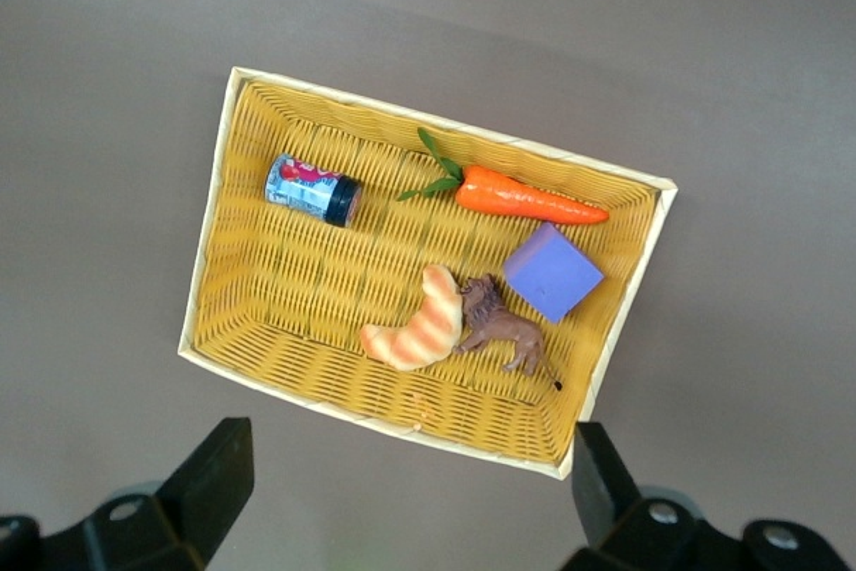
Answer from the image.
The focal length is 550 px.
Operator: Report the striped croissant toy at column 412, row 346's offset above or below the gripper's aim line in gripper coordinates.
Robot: 8.7 cm down
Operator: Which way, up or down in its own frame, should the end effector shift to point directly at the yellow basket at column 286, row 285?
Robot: down
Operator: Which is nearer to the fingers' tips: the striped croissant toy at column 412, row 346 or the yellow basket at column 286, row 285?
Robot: the striped croissant toy
